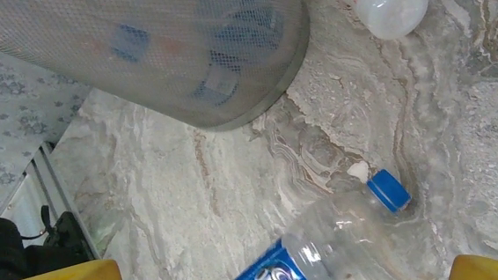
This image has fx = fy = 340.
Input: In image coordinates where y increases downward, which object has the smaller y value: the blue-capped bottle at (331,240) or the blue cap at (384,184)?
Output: The blue cap
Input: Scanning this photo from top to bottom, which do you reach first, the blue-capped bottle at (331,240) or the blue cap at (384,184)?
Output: The blue cap
